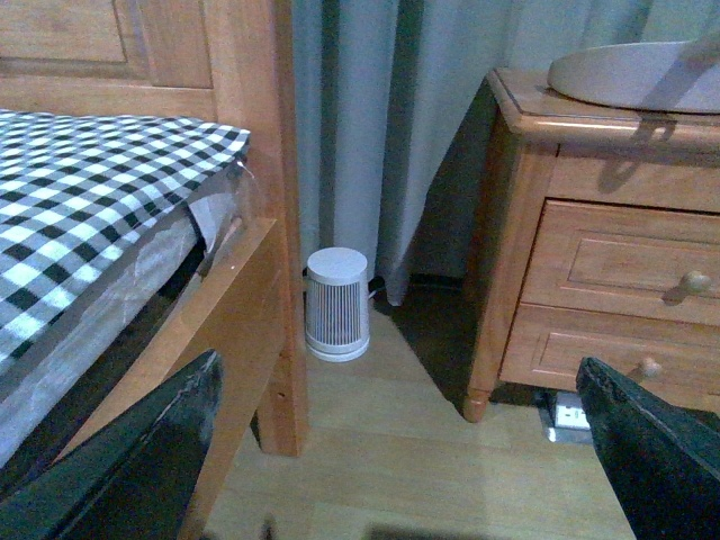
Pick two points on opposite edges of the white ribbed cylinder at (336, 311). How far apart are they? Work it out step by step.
Physical span ~ 22.5 cm
Edges: (336, 248), (336, 361)
Apparent span = 361 - 248 = 113 px
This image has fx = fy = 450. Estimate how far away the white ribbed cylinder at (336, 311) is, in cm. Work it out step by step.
Distance from the camera = focal length * physical span / apparent span = 450 * 22.5 / 113 = 89.6 cm
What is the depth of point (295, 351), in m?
0.56
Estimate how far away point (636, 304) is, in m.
0.55
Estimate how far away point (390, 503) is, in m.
0.65
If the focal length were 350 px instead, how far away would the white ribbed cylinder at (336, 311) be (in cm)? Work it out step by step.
Distance from the camera = focal length * physical span / apparent span = 350 * 22.5 / 113 = 69.7 cm
